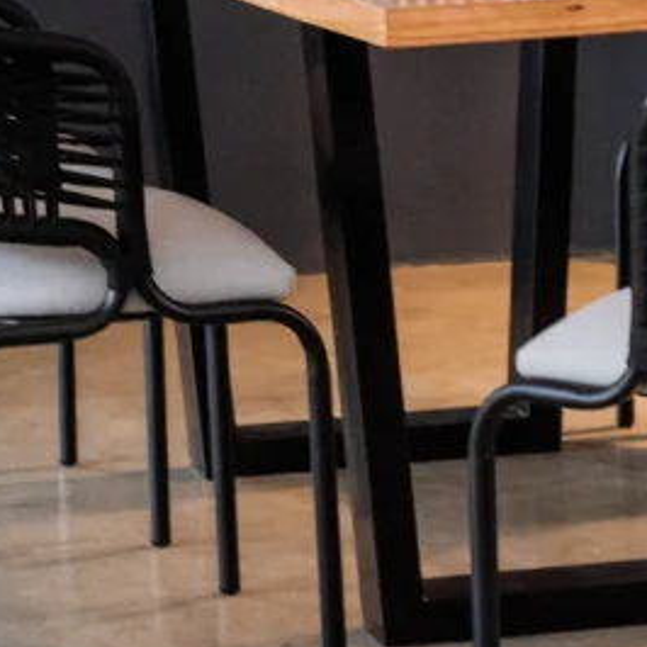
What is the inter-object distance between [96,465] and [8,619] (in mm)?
1033

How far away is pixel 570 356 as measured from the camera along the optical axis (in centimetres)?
387

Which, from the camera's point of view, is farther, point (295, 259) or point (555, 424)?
point (295, 259)

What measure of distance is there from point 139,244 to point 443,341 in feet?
9.43

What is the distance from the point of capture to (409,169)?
8051 mm

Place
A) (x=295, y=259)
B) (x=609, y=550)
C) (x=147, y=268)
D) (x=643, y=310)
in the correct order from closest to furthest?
1. (x=643, y=310)
2. (x=147, y=268)
3. (x=609, y=550)
4. (x=295, y=259)

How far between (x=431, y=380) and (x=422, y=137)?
132cm

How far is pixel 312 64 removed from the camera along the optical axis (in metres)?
4.66

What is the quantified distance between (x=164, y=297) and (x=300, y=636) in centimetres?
65

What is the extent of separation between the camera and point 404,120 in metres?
8.02

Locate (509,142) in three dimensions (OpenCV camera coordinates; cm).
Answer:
(35, -34, 809)

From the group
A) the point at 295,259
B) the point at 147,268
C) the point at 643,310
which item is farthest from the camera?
the point at 295,259

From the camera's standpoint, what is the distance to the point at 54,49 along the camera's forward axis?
4.11 metres

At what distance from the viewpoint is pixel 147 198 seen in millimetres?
4971

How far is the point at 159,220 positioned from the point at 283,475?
1.21 meters

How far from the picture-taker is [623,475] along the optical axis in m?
5.90

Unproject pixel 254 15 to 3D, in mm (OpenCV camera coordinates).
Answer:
(-129, -571, 7896)

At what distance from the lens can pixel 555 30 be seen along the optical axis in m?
3.86

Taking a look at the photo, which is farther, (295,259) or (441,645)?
(295,259)

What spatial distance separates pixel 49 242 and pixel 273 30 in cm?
371

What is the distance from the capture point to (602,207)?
8206 mm

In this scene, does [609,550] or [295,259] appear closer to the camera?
[609,550]

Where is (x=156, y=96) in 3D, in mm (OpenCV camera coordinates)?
(-232, -316, 5919)
